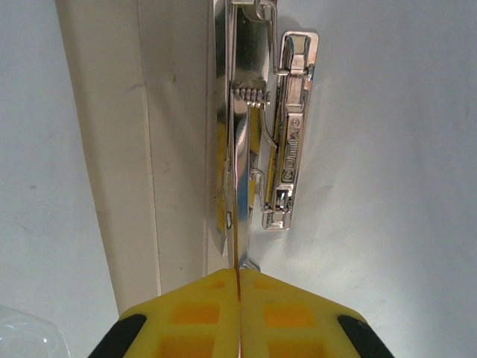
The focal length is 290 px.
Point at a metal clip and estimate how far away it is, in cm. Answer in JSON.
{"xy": [246, 22], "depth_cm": 8.4}
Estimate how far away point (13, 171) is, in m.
0.104
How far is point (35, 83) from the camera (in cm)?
9.2
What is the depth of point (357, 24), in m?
0.090
